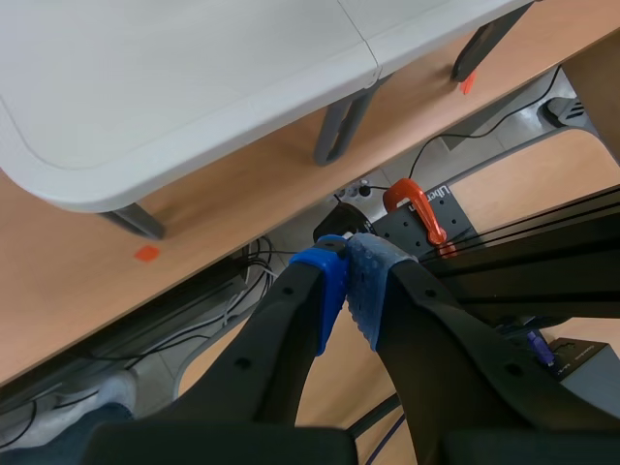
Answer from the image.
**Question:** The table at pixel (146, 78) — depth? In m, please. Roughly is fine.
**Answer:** Roughly 0.27 meters.

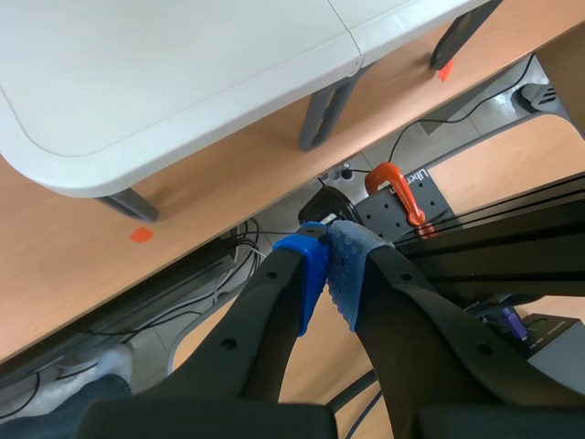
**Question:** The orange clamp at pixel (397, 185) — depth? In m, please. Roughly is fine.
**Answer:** Roughly 0.48 meters.

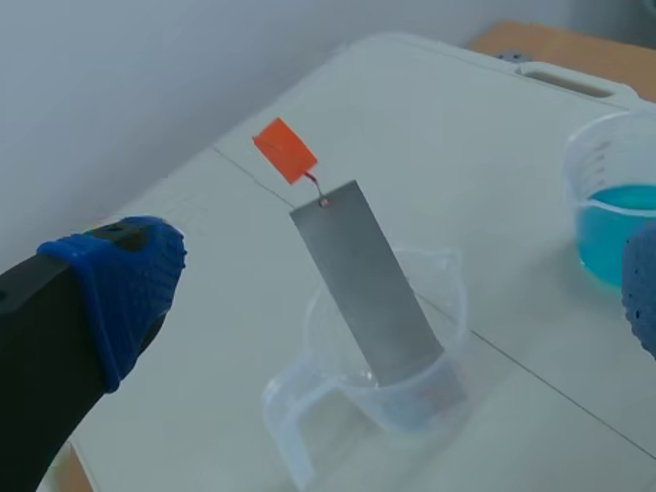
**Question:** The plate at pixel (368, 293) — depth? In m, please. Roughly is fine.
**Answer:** Roughly 0.34 meters.

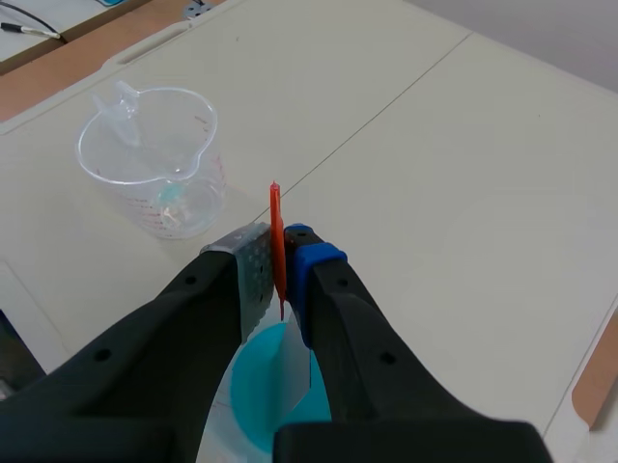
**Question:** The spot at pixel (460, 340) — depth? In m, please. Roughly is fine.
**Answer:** Roughly 0.27 meters.

